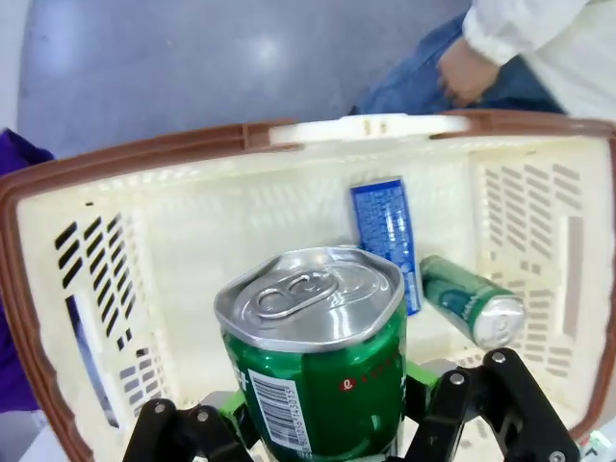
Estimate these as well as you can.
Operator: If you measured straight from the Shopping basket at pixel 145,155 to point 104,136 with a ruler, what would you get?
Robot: roughly 971 mm
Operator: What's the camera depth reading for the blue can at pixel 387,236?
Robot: roughly 302 mm
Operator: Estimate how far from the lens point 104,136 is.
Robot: roughly 890 mm
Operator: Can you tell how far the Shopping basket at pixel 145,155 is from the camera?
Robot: roughly 130 mm
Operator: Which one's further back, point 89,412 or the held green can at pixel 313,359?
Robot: point 89,412
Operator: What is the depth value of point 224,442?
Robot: roughly 83 mm
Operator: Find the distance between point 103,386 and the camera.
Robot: roughly 195 mm
